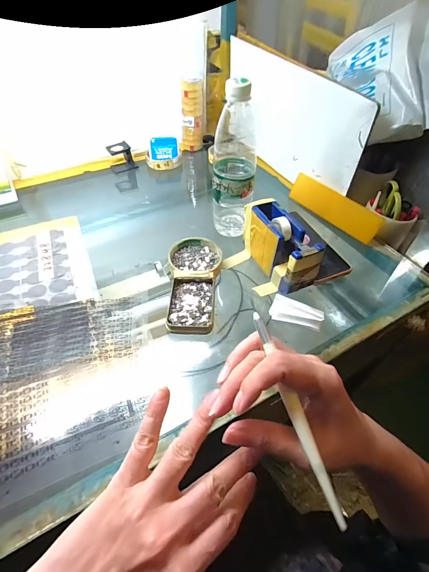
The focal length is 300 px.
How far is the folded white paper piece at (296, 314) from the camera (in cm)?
40.2
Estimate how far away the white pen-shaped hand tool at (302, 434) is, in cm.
20.1
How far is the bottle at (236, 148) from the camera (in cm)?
46.3
